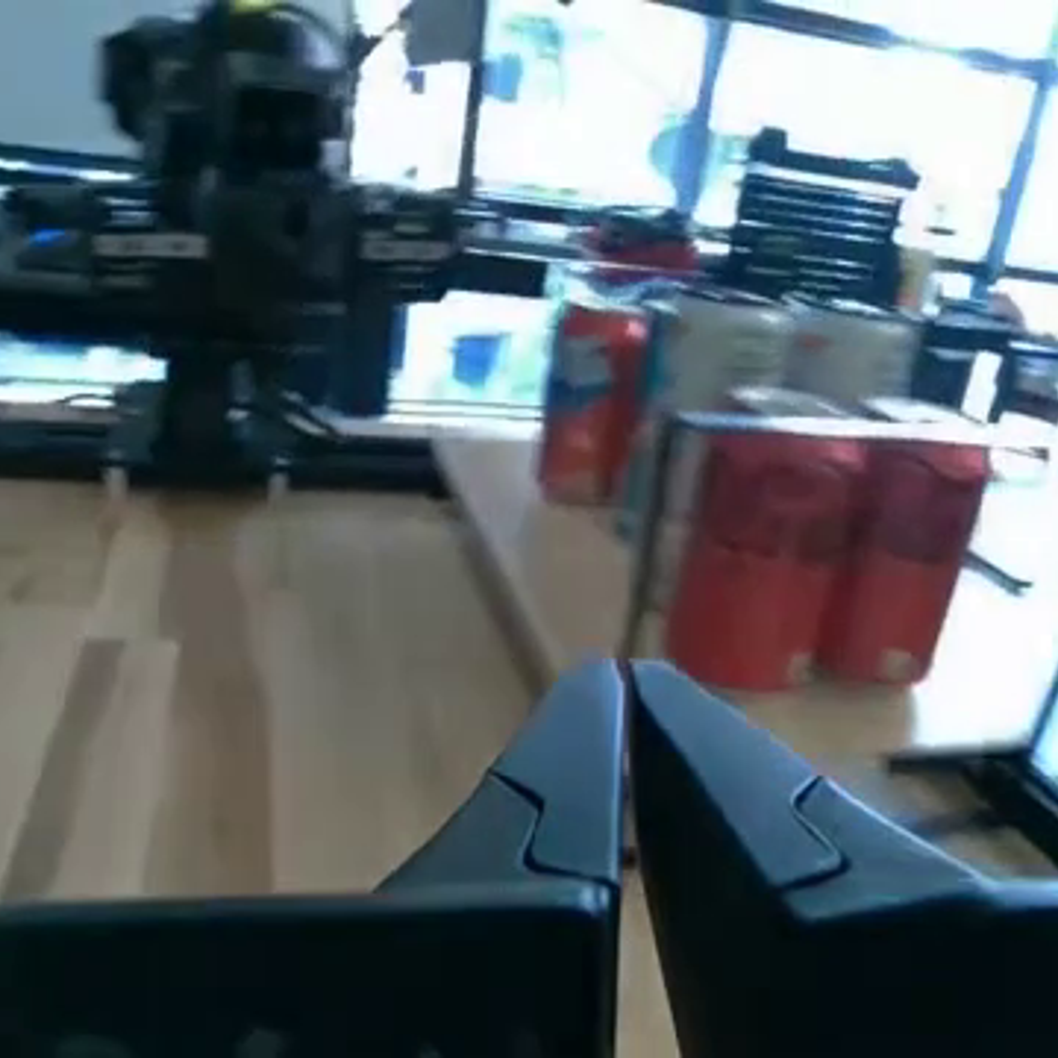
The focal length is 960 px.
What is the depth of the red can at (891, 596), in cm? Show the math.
Physical size ≈ 11.0 cm
Endpoints: (867, 681), (935, 444)
Apparent size = √((935 - 867)² + (681 - 444)²) = 247 px
Depth = focal length × physical size / apparent size = 960 × 11.0 / 247 = 42.8 cm
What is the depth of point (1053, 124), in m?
3.728
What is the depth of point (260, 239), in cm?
43.8
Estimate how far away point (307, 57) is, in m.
0.487
